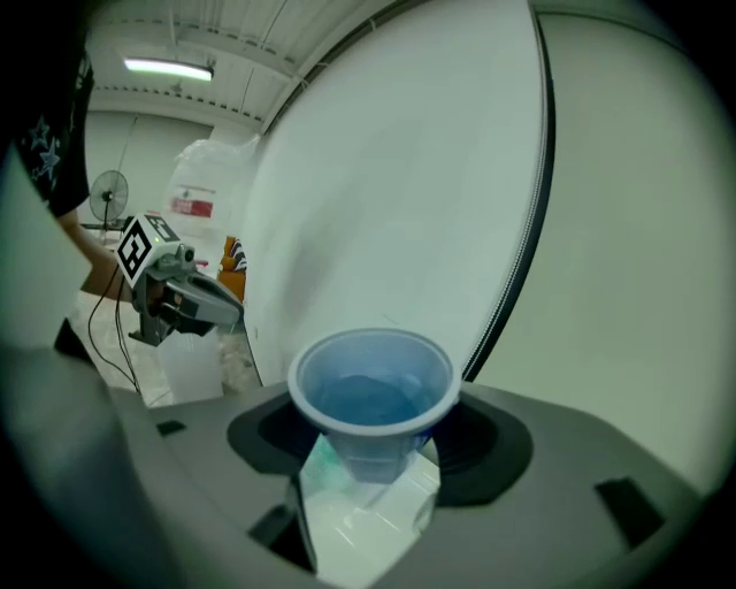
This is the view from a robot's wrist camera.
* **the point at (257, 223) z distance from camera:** 1234 mm
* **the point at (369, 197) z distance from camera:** 347 mm
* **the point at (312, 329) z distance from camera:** 484 mm
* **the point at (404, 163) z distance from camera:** 286 mm
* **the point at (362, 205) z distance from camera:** 361 mm
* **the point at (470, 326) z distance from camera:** 205 mm
